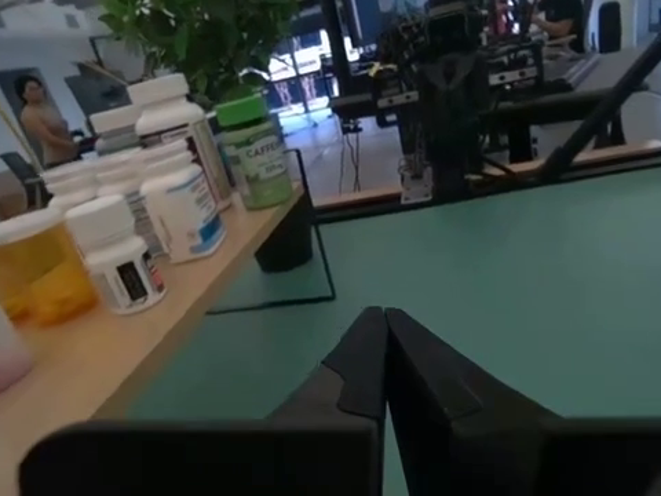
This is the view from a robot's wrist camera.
Give me the width of the small white-labelled bottle at <179, 200>, please. Use centimeters.
Answer: 4.8 centimetres
Quick question, how long is the small white-labelled bottle at <179, 200> (centimeters)?
Answer: 7.1 centimetres
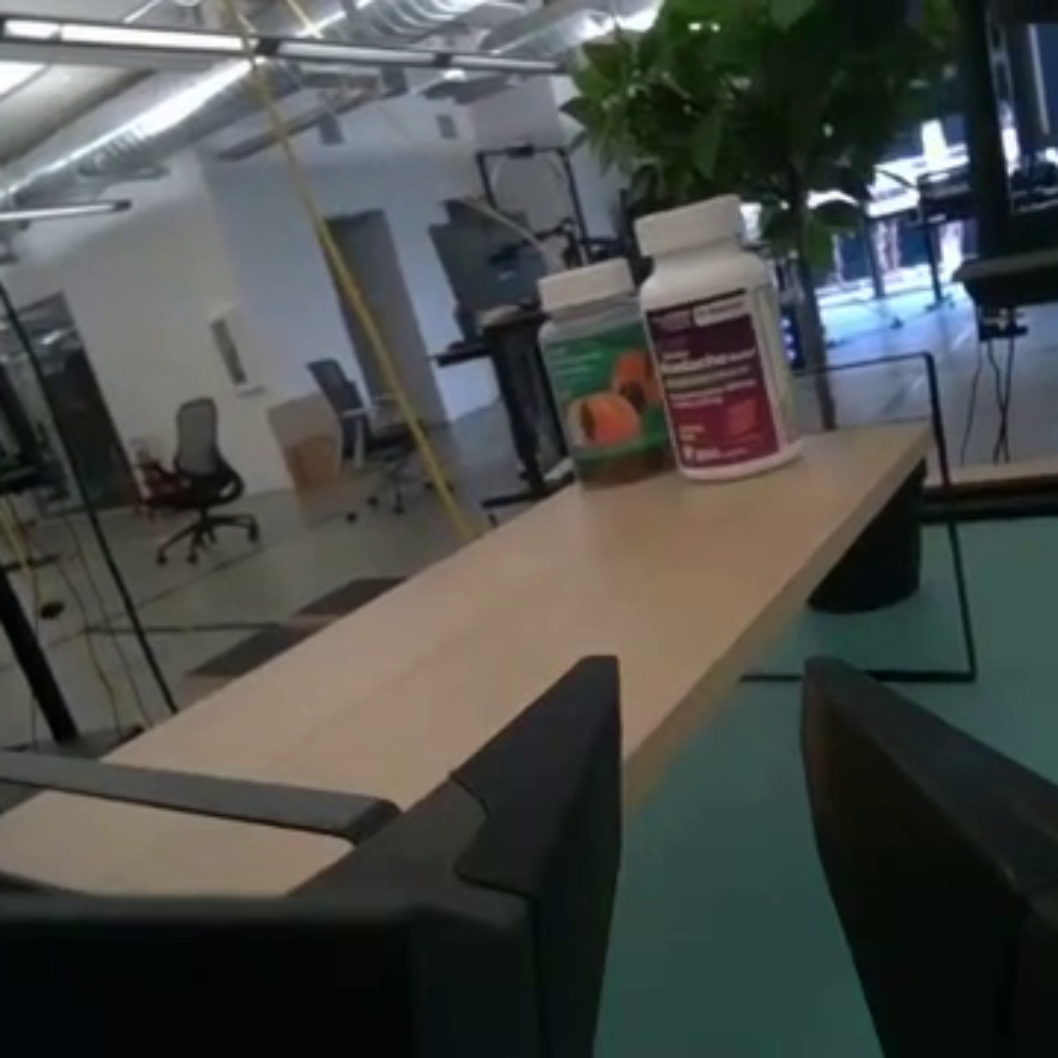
Give me the width of the white bottle, please. Use centimeters.
Answer: 6.0 centimetres
Quick question, how long is the white bottle (centimeters)?
Answer: 12.7 centimetres
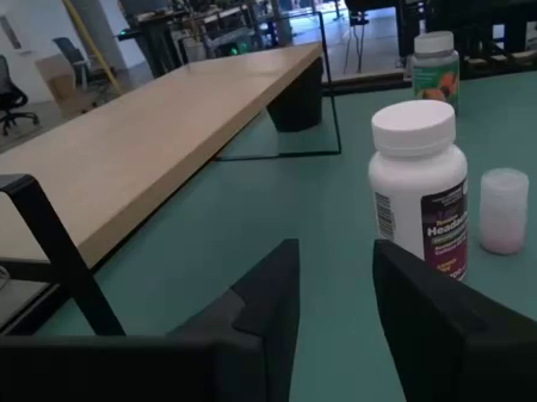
Give me the width of the cap at <413, 125>, please. Use centimeters.
Answer: 4.8 centimetres
